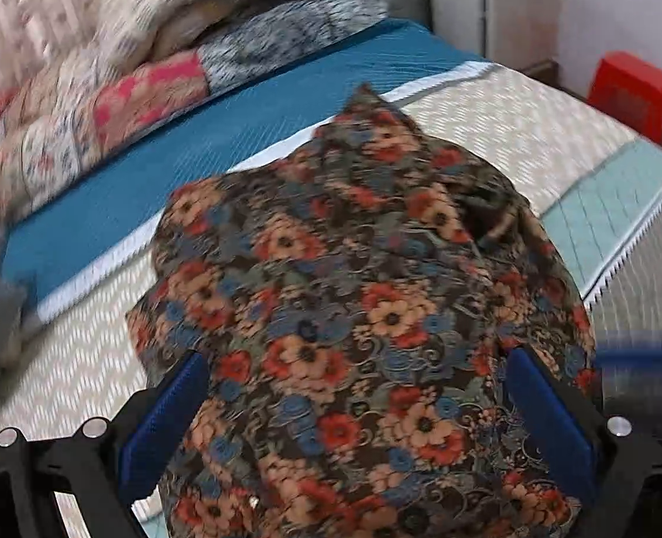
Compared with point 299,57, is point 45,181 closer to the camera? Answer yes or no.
Yes.

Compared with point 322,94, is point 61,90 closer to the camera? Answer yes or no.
No.

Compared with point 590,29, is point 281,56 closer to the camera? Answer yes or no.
Yes.

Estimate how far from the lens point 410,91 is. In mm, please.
505

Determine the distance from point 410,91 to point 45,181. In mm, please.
700

